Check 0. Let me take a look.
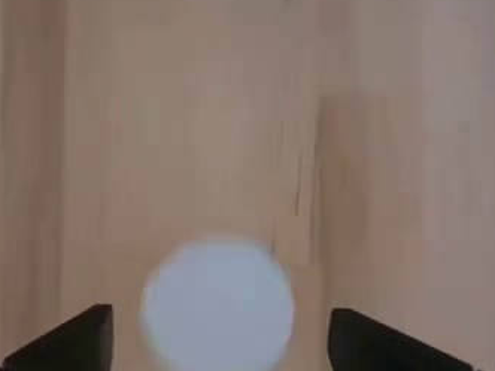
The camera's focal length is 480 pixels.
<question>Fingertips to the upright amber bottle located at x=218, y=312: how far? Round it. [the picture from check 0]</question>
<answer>My estimate: 3 cm.</answer>
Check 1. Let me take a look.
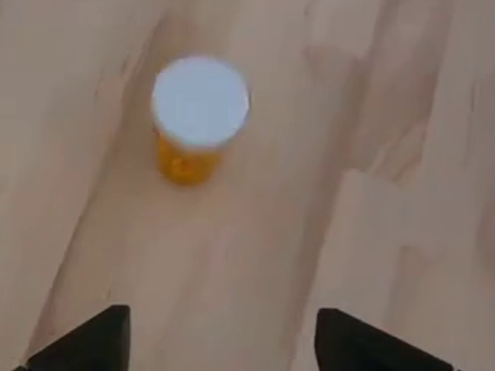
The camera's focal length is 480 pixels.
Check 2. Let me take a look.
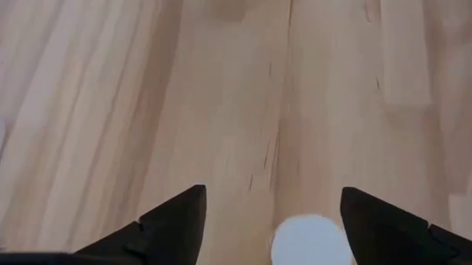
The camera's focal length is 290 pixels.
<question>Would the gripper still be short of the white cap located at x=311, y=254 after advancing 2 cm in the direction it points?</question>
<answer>Yes</answer>
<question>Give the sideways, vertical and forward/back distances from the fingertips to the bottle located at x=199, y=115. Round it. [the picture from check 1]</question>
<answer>1 cm to the left, 4 cm up and 13 cm forward.</answer>
